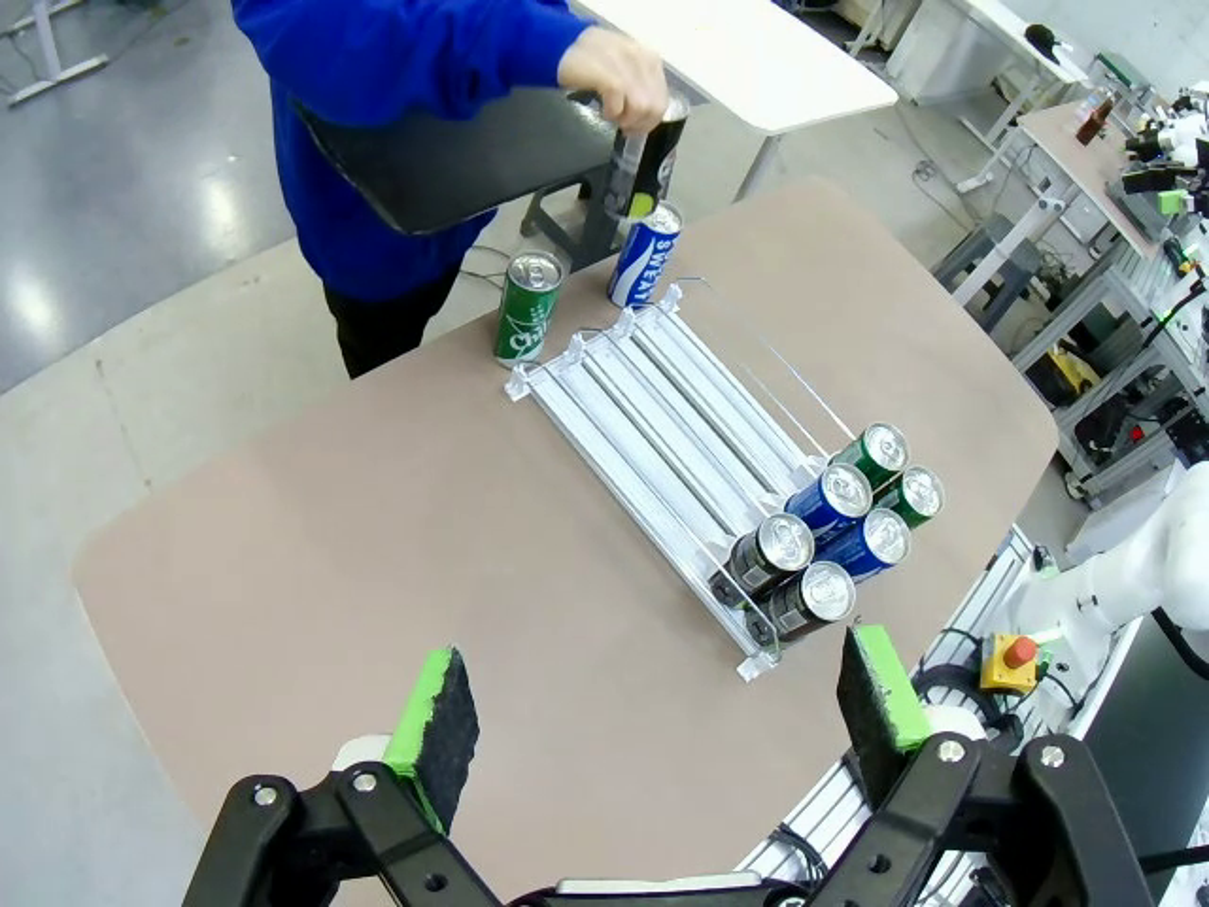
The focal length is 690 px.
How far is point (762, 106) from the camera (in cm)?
111.8
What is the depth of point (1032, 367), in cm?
213.2
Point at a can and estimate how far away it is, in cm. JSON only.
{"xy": [535, 274], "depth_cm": 60.8}
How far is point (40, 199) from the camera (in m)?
1.620
